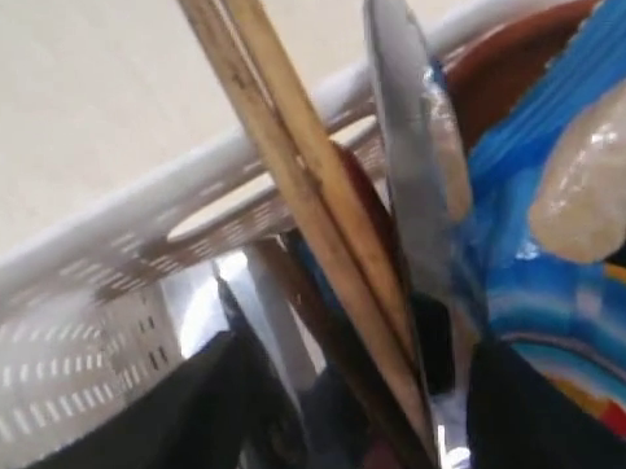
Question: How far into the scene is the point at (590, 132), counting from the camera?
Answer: 10.4 cm.

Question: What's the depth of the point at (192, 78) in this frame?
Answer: Close to 20.5 cm.

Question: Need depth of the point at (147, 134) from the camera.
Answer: 20.2 cm, roughly.

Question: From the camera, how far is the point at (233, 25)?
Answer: The depth is 10.1 cm.

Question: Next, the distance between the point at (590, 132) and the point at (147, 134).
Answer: Straight line: 13.9 cm.

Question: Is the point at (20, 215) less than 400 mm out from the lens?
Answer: yes

